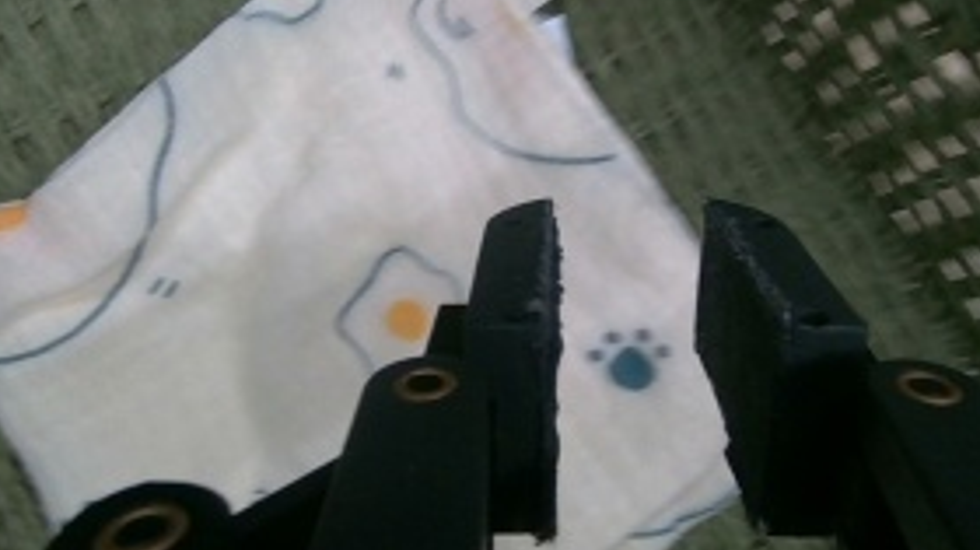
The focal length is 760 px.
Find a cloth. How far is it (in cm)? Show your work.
Pixel: (183, 299)
Edge pixels: (48, 507), (649, 176)
Apparent size = sqrt((649 - 48)^2 + (507 - 176)^2) = 686 px
Real size ≈ 14.9 cm
Depth = focal length * real size / apparent size = 760 * 14.9 / 686 = 16.5 cm
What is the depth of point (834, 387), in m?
0.074
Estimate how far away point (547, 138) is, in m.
0.182
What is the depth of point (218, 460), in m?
0.164
